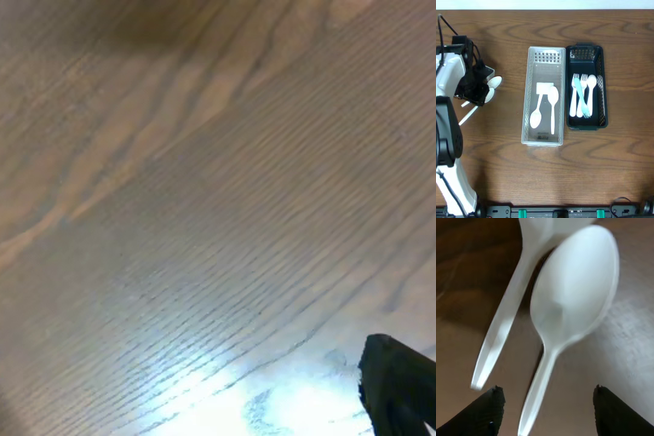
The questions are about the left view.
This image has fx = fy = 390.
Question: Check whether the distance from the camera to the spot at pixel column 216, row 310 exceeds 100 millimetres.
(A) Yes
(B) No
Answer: A

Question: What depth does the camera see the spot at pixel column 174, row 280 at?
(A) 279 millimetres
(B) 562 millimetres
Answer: A

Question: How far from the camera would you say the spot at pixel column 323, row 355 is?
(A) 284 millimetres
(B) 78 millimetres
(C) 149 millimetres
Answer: A

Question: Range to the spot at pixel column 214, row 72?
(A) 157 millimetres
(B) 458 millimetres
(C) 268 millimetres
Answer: C

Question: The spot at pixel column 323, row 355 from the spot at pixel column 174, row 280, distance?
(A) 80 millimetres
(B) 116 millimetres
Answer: B

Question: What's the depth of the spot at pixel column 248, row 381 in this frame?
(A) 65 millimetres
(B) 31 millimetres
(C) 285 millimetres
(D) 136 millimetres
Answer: C

